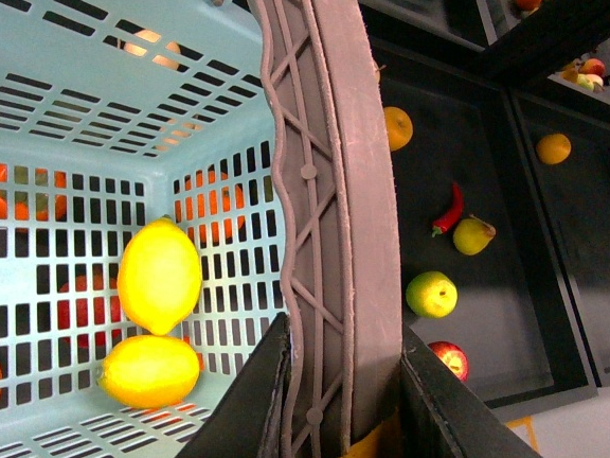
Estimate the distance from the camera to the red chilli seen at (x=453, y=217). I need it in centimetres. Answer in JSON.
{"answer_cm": 84.8}
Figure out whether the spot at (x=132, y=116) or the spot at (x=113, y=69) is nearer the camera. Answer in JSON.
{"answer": "spot at (x=113, y=69)"}
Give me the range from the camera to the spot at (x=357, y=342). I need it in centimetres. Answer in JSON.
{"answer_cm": 7.7}
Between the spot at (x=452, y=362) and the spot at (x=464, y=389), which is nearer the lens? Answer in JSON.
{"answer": "spot at (x=464, y=389)"}
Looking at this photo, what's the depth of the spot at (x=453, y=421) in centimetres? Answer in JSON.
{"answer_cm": 6.6}
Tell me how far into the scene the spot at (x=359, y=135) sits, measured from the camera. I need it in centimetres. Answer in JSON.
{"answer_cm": 8.3}
